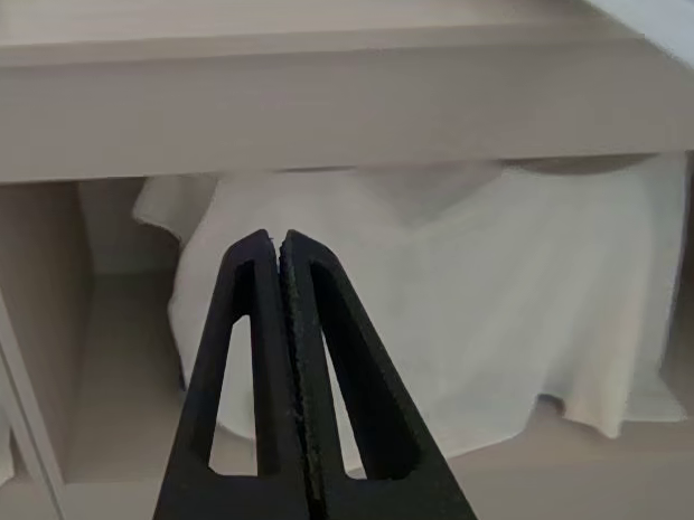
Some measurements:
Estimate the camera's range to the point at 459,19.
The camera sees the point at 459,19 at a depth of 18.5 inches.

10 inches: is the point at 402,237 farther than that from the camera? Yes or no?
Yes.

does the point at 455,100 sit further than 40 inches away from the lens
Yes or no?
No.

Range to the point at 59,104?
Along the camera's viewing axis, the point at 59,104 is 17.7 inches out.

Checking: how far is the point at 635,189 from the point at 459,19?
The distance from the point at 635,189 to the point at 459,19 is 12.3 inches.

